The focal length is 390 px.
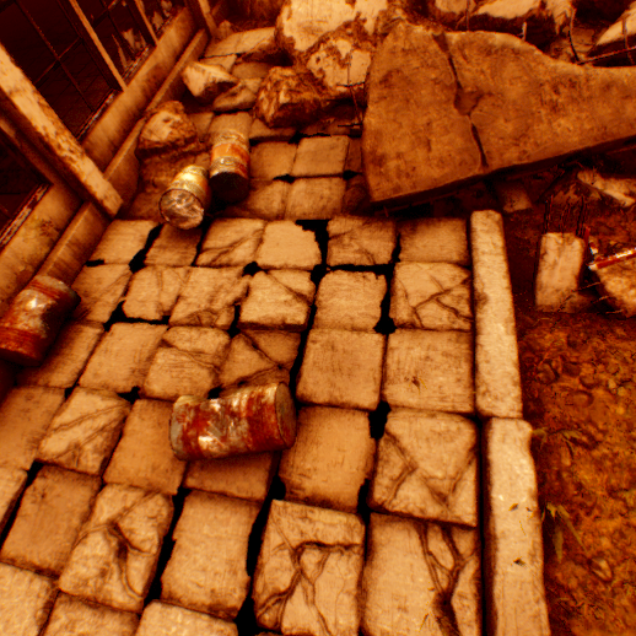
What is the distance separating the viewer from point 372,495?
10.3ft

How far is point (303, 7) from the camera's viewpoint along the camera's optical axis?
6.38 metres

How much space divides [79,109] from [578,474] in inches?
357

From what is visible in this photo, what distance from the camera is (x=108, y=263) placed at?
5.35 m

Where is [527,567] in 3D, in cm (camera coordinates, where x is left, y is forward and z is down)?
(-145, 271, 173)

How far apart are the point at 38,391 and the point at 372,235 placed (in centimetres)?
416

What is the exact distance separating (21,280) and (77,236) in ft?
3.04

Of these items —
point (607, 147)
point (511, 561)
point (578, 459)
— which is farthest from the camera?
point (607, 147)

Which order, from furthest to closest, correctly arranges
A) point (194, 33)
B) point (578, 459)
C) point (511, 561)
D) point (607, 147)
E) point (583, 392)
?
point (194, 33) > point (607, 147) > point (583, 392) > point (578, 459) > point (511, 561)

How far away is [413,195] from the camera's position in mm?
4346

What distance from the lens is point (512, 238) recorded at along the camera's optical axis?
451cm

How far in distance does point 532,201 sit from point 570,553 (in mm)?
3707

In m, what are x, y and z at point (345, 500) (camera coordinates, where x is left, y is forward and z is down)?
(-0.23, 3.25, 1.50)

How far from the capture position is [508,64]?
440cm

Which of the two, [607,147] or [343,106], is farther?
[343,106]

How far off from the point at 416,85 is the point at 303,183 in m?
1.93

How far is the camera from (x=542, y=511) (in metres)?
3.01

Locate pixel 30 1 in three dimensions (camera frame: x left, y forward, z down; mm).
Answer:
(8334, 11460, -9161)

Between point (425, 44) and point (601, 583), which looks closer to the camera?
point (601, 583)

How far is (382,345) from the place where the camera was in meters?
3.87

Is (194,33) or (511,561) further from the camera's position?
(194,33)

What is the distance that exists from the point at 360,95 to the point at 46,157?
14.4 feet

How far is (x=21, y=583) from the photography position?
11.1 feet
